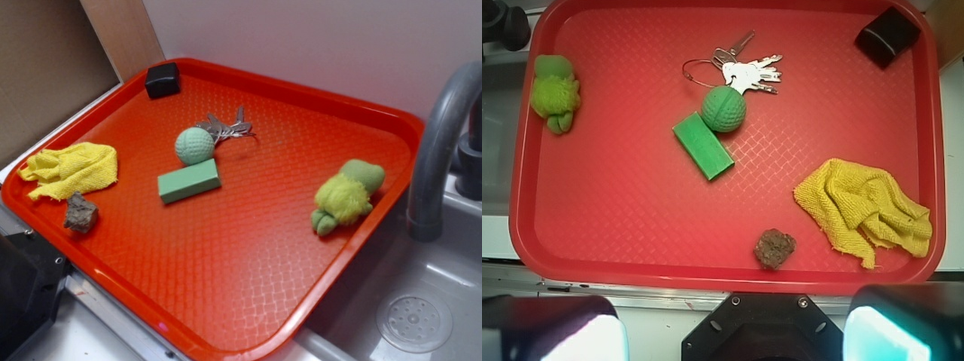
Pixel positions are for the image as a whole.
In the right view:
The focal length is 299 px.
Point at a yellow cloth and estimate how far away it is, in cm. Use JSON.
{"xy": [863, 208], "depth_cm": 25.5}
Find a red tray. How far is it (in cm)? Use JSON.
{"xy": [721, 273], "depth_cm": 27.0}
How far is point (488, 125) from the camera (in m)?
0.308
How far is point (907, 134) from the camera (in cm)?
28.9
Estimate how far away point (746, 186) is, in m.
0.285
